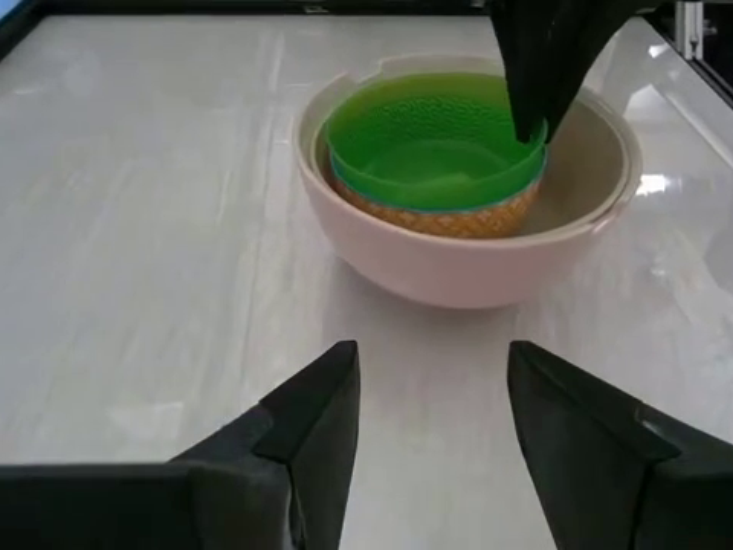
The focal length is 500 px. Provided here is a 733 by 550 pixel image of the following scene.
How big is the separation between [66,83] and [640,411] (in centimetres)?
59.6

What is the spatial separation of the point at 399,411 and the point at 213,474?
22.9 cm

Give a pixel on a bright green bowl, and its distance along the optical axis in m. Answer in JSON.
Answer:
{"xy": [428, 145], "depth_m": 0.317}

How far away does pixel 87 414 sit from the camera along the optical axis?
0.258 m

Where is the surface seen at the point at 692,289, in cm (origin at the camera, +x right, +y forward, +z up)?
(22.3, 32.7, -1.0)

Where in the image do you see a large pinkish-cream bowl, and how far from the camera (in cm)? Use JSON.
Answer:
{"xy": [428, 275], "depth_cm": 24.3}

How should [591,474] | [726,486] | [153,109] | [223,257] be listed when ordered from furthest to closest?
[153,109] > [223,257] > [591,474] > [726,486]

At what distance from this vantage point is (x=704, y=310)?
0.313 meters

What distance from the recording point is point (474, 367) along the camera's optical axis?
28.2 centimetres

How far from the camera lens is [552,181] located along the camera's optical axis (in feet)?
1.014

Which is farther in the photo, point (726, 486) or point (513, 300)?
point (513, 300)

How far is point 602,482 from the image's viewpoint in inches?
2.62

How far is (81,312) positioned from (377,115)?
0.218 metres

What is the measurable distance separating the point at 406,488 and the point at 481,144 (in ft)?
0.677

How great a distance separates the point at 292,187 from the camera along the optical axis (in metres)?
0.404

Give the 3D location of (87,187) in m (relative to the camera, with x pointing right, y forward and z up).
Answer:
(-0.218, 0.395, 0.069)

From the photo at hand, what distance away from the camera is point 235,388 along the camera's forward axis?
271 mm

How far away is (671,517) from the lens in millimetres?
52

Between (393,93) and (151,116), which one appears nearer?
(393,93)
